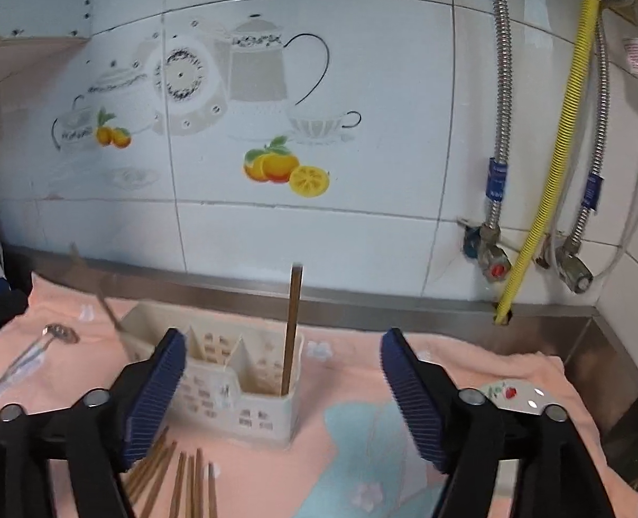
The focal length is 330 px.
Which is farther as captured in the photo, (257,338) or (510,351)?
(510,351)

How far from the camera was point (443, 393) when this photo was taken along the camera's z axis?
0.276 ft

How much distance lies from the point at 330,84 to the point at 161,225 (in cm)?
29.3

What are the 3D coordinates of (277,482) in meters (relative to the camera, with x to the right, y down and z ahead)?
(-0.038, 0.246, 0.294)

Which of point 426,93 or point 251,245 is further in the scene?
point 251,245

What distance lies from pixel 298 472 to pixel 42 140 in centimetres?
61.3

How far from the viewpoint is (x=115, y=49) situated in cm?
29.3

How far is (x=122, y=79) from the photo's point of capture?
1.032 ft

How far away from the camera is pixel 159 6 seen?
0.875 feet

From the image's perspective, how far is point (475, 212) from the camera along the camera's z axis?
355 mm

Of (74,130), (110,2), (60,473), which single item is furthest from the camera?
(74,130)

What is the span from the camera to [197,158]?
0.36 meters

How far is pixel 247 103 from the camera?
12.83 inches

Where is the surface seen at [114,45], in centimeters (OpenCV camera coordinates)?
(-25.5, -27.8, 29.0)

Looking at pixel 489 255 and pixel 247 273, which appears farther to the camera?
pixel 247 273

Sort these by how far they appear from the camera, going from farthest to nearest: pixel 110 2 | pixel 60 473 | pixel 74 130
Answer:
1. pixel 74 130
2. pixel 110 2
3. pixel 60 473

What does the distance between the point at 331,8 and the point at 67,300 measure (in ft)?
2.06

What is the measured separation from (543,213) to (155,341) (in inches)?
19.30

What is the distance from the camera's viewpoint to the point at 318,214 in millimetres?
382

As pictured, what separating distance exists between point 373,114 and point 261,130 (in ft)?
0.41

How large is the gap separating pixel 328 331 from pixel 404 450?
7.31 inches

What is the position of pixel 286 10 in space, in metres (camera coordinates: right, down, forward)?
(-0.026, -0.263, 0.270)

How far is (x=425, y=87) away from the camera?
297mm
